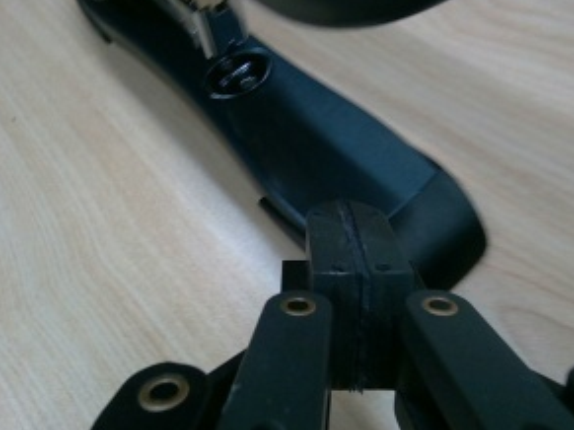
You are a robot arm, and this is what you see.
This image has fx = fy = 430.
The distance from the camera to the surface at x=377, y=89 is 17 centimetres.
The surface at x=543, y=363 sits 11 centimetres from the camera.
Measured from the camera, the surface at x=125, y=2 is 20 centimetres away.
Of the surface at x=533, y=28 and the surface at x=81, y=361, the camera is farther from the surface at x=533, y=28.
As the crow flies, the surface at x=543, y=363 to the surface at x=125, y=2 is 22 centimetres.
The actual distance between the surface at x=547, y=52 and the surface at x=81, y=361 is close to 21 centimetres.
